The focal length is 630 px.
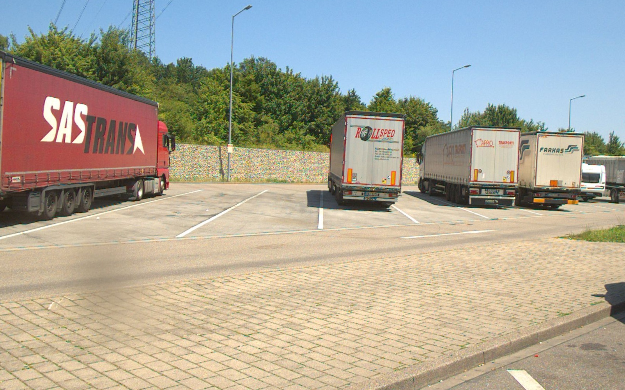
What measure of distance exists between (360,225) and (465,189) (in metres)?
14.5

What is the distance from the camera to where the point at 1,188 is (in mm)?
14990

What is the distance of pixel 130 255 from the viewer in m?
11.9

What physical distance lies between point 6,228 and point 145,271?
7693 millimetres

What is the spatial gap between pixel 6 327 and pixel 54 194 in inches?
514

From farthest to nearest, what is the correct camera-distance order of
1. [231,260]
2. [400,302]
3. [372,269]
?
[231,260] → [372,269] → [400,302]

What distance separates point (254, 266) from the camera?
10.4m

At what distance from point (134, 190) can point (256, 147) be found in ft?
90.1

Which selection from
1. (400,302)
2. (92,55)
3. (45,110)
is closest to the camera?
(400,302)

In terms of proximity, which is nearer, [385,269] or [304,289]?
[304,289]

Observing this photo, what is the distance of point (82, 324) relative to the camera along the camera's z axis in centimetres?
589

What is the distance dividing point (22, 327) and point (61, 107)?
44.6 feet

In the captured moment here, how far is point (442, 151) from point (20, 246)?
29.7 m

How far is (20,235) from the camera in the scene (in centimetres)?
1473

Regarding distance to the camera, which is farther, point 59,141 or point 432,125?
point 432,125

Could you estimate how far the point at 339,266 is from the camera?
9505 millimetres

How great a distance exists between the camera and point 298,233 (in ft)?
56.1

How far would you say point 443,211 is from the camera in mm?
28065

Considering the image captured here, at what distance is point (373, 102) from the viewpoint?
234ft

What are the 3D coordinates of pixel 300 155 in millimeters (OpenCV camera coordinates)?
(-1037, -3291, 54349)

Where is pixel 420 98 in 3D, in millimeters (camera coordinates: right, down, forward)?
(12917, -11001, 74625)

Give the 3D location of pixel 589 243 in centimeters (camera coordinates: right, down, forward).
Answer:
(614, 103, 1380)

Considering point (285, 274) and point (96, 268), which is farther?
point (96, 268)
